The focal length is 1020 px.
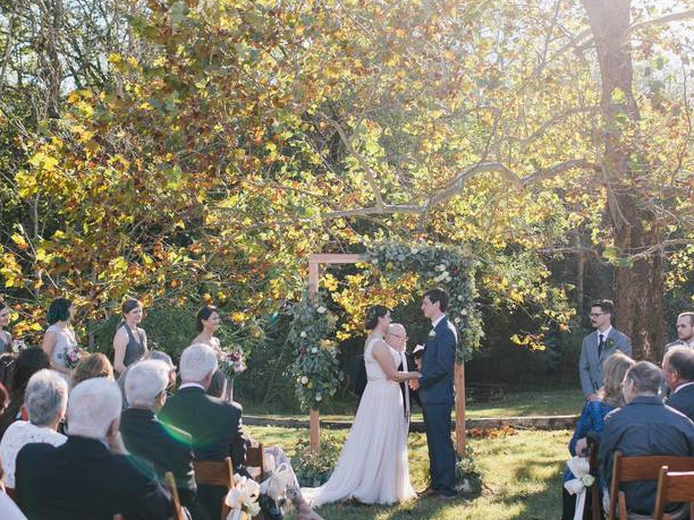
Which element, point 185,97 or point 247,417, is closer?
point 185,97

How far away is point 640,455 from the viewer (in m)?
6.10

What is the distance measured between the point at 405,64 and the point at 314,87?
1137mm

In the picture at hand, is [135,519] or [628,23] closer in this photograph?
[135,519]

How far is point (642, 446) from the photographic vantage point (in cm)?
620

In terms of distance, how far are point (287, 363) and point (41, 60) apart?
8288 millimetres

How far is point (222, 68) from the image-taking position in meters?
8.57

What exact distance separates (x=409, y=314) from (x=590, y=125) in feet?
38.6

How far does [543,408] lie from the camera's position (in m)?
20.3

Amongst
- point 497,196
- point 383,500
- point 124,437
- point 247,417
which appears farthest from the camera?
point 247,417

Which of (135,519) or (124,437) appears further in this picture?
(124,437)

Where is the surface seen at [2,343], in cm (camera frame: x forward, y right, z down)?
(1024, -339, 82)

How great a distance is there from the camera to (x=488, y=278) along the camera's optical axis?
16731 millimetres

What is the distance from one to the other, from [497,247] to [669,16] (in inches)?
251

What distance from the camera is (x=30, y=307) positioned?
12.2m

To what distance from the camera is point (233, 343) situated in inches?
840

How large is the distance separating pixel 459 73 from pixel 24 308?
830 centimetres

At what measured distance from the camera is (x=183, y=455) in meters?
5.70

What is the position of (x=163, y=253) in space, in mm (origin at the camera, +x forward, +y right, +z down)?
(11321, -2012, -77)

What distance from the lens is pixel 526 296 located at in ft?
75.3

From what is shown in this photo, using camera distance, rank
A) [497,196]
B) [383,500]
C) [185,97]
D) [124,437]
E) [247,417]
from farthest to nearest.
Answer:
[247,417], [497,196], [383,500], [185,97], [124,437]

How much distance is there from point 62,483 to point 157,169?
5.82 metres

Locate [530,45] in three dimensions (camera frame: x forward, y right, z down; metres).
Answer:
(11.06, 2.01, -2.36)
